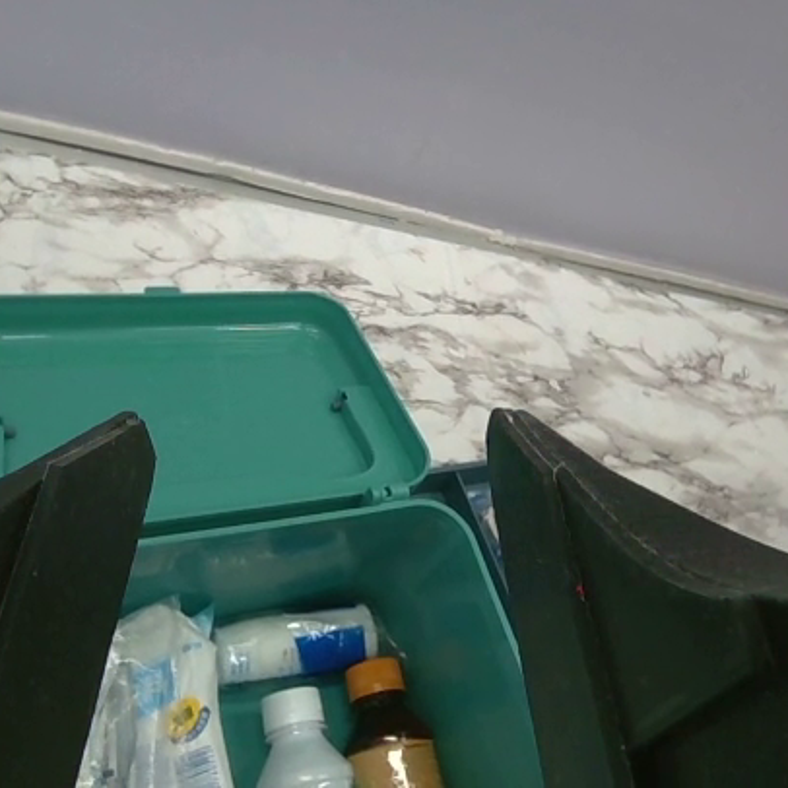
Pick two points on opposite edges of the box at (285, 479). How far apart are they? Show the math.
Real span ≈ 17.0 cm
Opposite edges: (216, 608), (362, 337)
Apparent span = √((362 − 216)² + (608 − 337)²) = 308 px
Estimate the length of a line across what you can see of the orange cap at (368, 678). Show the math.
Real span ≈ 2.8 cm
Opposite edges: (345, 683), (401, 672)
Apparent span = √((401 − 345)² + (683 − 672)²) = 57 px
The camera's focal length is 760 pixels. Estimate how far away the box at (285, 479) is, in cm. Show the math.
Depth = focal length × real span / apparent span = 760 × 17.0 / 308 = 41.9 cm
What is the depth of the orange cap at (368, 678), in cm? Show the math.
Depth = focal length × real span / apparent span = 760 × 2.8 / 57 = 37.3 cm
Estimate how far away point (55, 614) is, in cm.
10.1
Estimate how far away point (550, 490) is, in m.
0.106
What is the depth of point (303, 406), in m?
0.418
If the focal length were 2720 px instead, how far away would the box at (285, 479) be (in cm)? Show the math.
Depth = focal length × real span / apparent span = 2720 × 17.0 / 308 = 150.1 cm
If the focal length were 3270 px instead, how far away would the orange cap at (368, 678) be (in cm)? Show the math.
Depth = focal length × real span / apparent span = 3270 × 2.8 / 57 = 160.6 cm
